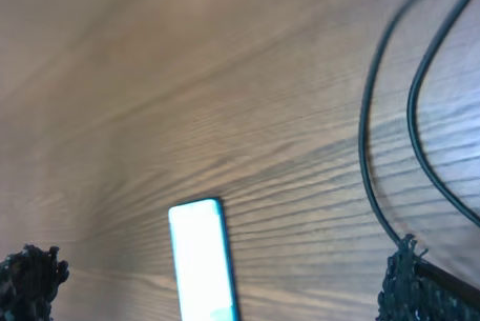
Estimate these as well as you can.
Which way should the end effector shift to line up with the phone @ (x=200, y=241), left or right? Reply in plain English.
The phone @ (x=200, y=241) lies to the gripper's left.
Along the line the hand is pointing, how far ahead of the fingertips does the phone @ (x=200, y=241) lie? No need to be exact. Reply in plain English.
In the gripper's forward direction, the gap from the tips to the phone @ (x=200, y=241) measures 20 centimetres.
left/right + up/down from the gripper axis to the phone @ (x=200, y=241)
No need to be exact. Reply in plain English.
Aligning the claw with the phone @ (x=200, y=241) in the end effector's frame takes 3 centimetres left and 16 centimetres down.
